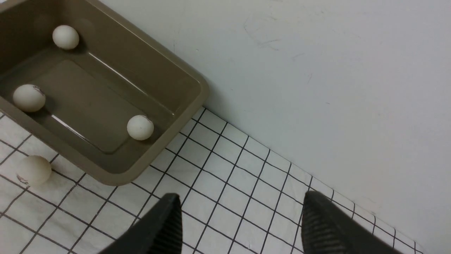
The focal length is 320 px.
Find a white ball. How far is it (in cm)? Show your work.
Location: (140, 125)
Edge pixels: (130, 119), (149, 136)
Apparent size = √((149 - 130)² + (136 - 119)²) = 25 px
Physical size ≈ 3.9 cm
Distance = focal length · physical size / apparent size = 320 · 3.9 / 25 = 49.9 cm
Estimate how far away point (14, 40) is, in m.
0.476
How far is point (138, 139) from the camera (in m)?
0.497
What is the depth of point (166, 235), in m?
0.097
